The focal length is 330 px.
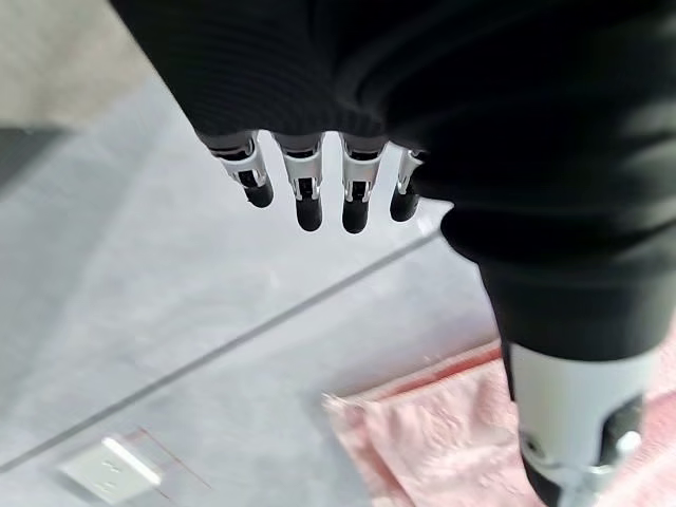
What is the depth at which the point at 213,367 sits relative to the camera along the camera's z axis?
323mm

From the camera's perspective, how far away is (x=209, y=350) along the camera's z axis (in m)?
0.32

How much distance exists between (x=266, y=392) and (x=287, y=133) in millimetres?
301

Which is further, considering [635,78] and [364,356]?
[364,356]

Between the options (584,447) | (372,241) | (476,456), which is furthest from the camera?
(476,456)

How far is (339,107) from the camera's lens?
7.5 cm

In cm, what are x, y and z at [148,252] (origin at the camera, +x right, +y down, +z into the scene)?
(-16.4, -1.7, 27.8)

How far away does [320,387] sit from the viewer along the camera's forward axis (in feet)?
1.09

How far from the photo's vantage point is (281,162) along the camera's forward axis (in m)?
0.25

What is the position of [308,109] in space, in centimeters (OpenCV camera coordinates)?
(-0.8, -3.8, 7.7)

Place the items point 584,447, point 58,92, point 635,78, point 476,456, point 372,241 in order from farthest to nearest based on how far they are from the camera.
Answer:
point 476,456 → point 372,241 → point 58,92 → point 584,447 → point 635,78

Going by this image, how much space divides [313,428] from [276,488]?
10.3 centimetres

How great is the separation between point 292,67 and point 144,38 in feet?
0.09

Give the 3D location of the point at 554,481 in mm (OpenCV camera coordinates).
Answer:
(62, 62, 98)

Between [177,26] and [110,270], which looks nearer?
[177,26]

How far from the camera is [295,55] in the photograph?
0.06 m

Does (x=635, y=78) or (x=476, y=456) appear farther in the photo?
(x=476, y=456)

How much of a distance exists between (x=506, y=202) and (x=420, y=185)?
0.062 ft

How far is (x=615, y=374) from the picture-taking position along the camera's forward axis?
7.3 centimetres

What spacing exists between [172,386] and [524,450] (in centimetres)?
32.6

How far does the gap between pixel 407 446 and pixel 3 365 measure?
0.41 m

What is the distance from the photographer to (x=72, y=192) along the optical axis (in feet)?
0.84

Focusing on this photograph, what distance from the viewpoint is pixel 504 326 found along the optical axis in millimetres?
84
